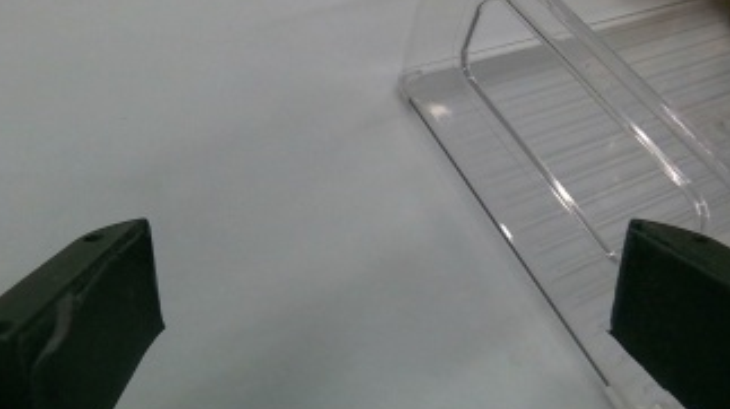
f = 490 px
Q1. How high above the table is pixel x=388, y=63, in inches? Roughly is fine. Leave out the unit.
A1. 0

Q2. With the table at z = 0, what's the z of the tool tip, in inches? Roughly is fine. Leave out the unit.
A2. 2

